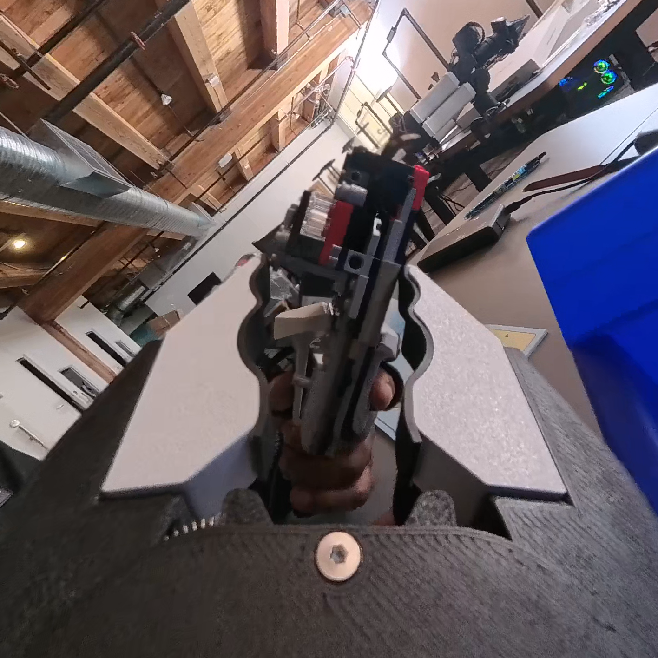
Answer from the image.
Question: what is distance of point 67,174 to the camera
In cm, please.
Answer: ~274.0 centimetres

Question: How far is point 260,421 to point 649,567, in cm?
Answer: ~6.5 centimetres

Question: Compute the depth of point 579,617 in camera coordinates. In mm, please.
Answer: ~48 millimetres

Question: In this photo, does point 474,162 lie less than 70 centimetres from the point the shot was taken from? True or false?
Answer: false

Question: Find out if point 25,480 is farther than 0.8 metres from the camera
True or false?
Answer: false

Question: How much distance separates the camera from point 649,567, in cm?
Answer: ~5.6 centimetres

